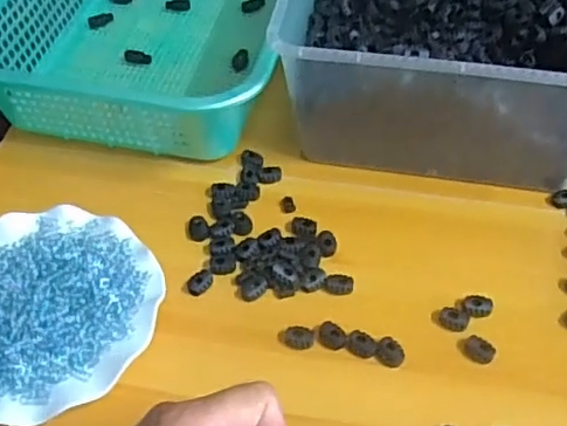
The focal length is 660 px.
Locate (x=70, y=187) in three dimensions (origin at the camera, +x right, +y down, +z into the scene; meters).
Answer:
(-0.194, -0.023, 0.602)

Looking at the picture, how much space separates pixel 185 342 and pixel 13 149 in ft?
0.913

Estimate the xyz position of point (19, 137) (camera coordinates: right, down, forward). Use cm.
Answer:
(-25.7, -7.3, 64.2)

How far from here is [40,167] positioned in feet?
2.037

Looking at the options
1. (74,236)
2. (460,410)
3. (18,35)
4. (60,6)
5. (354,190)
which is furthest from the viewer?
(60,6)

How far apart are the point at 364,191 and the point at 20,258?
11.61 inches

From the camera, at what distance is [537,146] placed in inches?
21.84

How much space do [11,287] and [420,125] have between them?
14.04 inches

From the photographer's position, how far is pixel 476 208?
581mm

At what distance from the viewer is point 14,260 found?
0.521m

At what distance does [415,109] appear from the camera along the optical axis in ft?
1.826

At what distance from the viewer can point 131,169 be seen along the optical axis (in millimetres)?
624

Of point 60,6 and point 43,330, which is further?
point 60,6

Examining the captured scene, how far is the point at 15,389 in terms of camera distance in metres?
0.458

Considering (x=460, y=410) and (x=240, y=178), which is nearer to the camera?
(x=460, y=410)

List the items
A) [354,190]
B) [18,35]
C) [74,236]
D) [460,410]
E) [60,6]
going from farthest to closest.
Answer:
1. [60,6]
2. [18,35]
3. [354,190]
4. [74,236]
5. [460,410]

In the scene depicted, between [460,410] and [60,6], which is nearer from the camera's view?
[460,410]

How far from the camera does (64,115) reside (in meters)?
0.597

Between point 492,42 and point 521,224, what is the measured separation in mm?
179

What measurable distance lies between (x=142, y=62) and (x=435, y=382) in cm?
44.4

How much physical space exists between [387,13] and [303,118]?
0.492 feet

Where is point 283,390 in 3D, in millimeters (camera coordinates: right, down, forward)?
(0, 129, 484)

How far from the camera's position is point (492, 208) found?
583 mm
